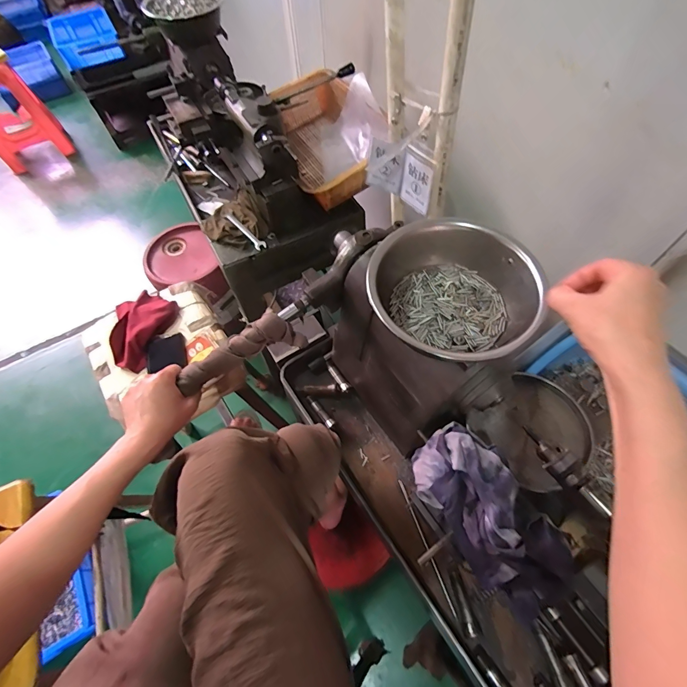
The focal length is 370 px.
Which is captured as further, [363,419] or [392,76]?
[363,419]

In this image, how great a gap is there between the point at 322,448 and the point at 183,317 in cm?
46.5

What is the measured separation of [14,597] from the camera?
29.9 centimetres

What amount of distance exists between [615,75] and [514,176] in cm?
20.5

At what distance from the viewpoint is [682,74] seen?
512mm

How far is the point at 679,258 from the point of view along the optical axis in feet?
1.94

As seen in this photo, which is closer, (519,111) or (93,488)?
(93,488)

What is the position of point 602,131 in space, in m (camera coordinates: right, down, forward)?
(0.433, -0.355, 0.611)

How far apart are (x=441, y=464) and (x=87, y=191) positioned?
104.85 inches

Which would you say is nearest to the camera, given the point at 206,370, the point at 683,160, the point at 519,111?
the point at 206,370

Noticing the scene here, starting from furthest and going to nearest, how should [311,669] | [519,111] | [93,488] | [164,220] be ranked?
[164,220] → [519,111] → [93,488] → [311,669]

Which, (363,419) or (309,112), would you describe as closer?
(363,419)

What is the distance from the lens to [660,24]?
50.7 centimetres

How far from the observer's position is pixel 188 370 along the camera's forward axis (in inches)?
18.60

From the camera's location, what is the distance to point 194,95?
2.882 ft

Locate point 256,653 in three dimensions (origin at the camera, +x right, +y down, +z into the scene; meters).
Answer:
(-0.077, 0.274, 0.323)

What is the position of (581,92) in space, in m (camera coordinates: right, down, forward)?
(0.394, -0.417, 0.606)

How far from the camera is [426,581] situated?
550 mm

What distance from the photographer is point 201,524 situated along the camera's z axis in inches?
14.00

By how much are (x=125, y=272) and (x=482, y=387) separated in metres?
2.70

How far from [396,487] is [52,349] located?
1686mm

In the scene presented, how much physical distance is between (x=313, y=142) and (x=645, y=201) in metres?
0.81

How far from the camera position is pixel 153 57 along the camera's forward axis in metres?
2.04
